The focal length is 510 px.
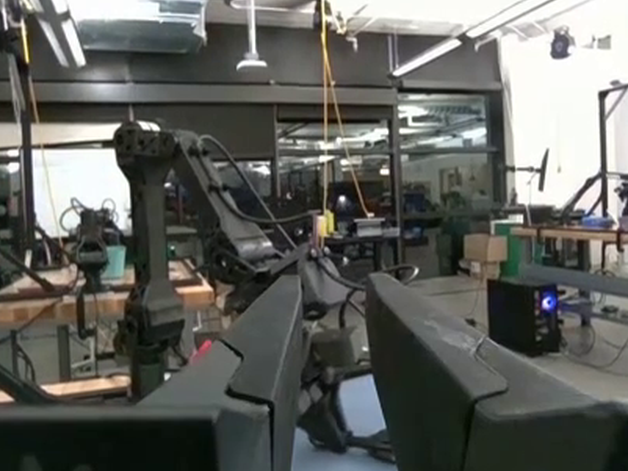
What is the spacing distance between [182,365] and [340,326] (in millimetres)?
291

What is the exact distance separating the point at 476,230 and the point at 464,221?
0.18m

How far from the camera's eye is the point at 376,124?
195.41 inches

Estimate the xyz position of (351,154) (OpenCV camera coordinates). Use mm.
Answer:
(356, -784, 4884)

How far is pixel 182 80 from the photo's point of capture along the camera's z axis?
430.9 centimetres

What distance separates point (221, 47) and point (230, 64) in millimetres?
171

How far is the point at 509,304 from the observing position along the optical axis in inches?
129.73

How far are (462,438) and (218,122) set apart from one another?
457.7 cm

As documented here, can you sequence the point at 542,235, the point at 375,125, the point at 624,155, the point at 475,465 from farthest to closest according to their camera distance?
the point at 375,125
the point at 624,155
the point at 542,235
the point at 475,465

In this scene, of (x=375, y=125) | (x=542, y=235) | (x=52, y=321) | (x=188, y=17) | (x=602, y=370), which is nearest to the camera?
(x=52, y=321)

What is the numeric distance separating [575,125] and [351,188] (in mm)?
2156

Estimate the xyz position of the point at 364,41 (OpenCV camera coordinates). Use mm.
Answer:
(483, -1883, 4880)

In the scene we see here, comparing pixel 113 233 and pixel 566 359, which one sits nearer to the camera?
pixel 113 233

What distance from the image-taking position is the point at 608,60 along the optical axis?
4.57 meters

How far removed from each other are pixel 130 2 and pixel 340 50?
78.79 inches

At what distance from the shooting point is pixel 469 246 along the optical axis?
17.388 feet

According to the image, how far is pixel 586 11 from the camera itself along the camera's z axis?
4557 mm

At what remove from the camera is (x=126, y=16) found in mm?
3713

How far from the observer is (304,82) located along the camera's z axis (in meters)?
4.70

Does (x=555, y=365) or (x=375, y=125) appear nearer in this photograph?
(x=555, y=365)

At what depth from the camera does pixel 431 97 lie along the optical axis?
515.6cm

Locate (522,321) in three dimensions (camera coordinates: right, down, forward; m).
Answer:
(1.283, 0.528, 3.211)

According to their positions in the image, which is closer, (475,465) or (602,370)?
(475,465)
